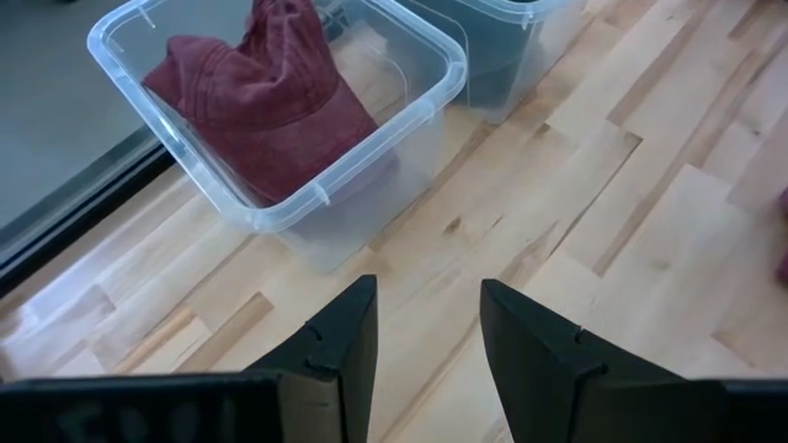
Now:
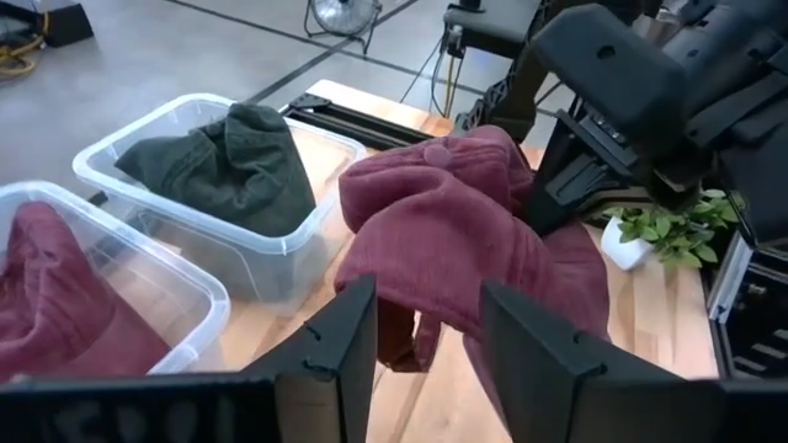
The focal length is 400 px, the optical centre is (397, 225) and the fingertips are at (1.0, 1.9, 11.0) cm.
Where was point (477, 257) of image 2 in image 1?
out of view
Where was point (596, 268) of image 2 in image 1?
out of view
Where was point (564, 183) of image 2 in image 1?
out of view
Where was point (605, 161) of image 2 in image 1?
out of view
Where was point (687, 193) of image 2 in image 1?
out of view
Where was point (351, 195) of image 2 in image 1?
out of view
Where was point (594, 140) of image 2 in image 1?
out of view
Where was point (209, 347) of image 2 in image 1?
[443, 112]
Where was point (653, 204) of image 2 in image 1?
out of view
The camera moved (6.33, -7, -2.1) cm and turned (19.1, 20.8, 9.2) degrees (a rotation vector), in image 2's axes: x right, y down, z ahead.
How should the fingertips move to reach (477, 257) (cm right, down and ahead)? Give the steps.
Match in image 1: out of view, so can't triangulate
Depth by eye ≈ 15.5 cm
Right of the camera = (x - centre x) * depth / focal length = (477 - 397) * 15.5 / 400 = 3.1 cm
Down from the camera = (y - centre y) * depth / focal length = (257 - 225) * 15.5 / 400 = 1.2 cm
Offset = (right, down, depth) - fingertips = (3.1, 1.2, 15.5) - (1.0, 1.9, 11.0) = (2.1, -0.7, 4.5) cm
Between the fingers? no
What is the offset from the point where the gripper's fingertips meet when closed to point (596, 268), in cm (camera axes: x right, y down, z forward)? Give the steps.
Match in image 1: out of view, so can't triangulate
Depth by eye ≈ 20.7 cm
Right of the camera = (x - centre x) * depth / focal length = (596 - 397) * 20.7 / 400 = 10.3 cm
Down from the camera = (y - centre y) * depth / focal length = (268 - 225) * 20.7 / 400 = 2.2 cm
Offset = (right, down, depth) - fingertips = (10.3, 2.2, 20.7) - (1.0, 1.9, 11.0) = (9.3, 0.3, 9.7) cm
Between the fingers? no
